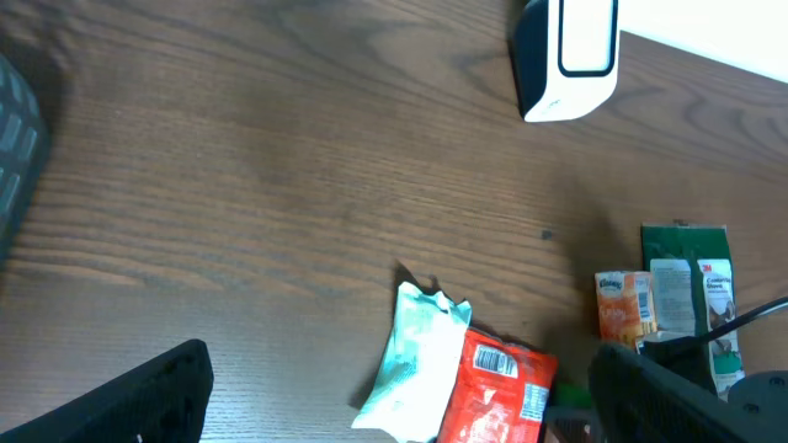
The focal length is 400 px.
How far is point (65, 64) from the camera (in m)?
0.313
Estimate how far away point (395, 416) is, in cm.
33.6
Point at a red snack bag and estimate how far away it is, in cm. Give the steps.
Position in the image: (505, 375)
Edge pixels: (455, 386), (543, 409)
Span in the image = sqrt((543 - 455)**2 + (409 - 386)**2) = 91 px
Real span ~ 8.7 cm
Distance from the camera = focal length * real span / span in the image = 400 * 8.7 / 91 = 38.2 cm
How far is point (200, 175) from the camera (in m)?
0.333
